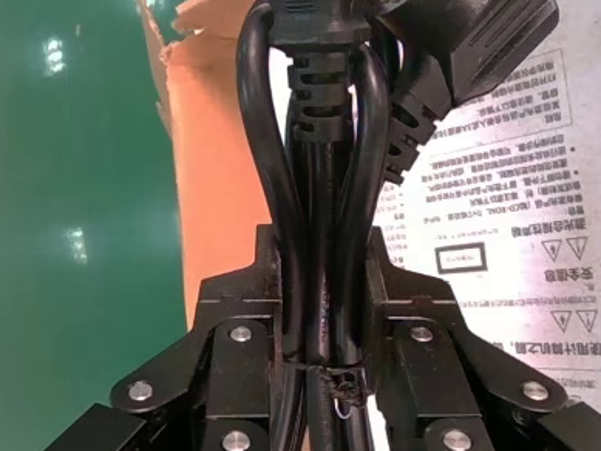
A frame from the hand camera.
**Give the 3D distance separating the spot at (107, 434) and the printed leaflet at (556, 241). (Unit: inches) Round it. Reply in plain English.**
Just about 6in.

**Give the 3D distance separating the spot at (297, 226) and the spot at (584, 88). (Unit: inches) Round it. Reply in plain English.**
Just about 4in.

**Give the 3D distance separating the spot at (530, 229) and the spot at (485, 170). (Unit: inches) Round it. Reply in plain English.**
Just about 1in.

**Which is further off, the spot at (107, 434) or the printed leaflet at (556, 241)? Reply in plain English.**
The printed leaflet at (556, 241) is further.

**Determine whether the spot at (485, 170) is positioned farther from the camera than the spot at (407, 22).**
Yes

